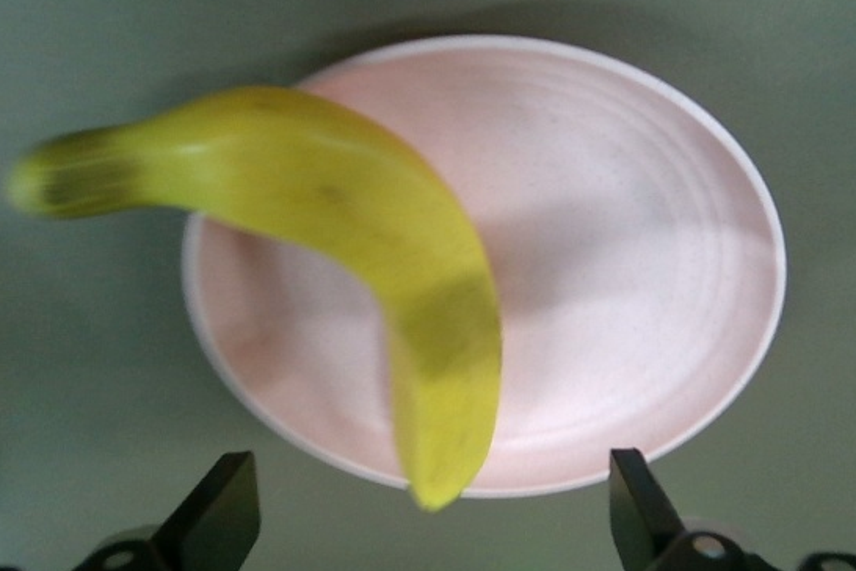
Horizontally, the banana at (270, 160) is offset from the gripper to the left.
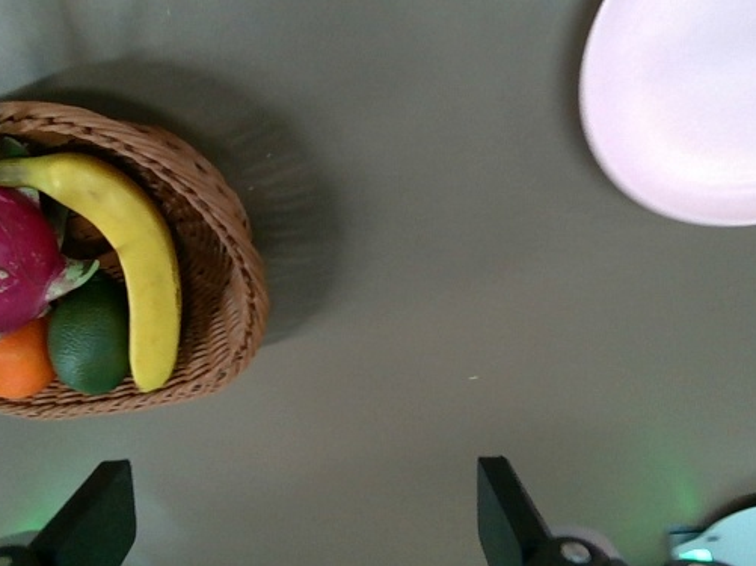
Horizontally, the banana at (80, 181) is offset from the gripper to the left.
